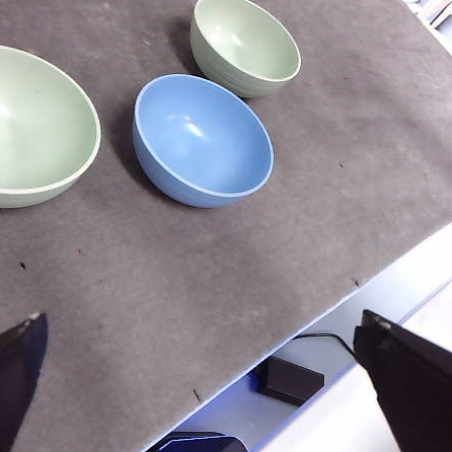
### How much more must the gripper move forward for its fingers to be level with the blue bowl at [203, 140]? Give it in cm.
37.0 cm

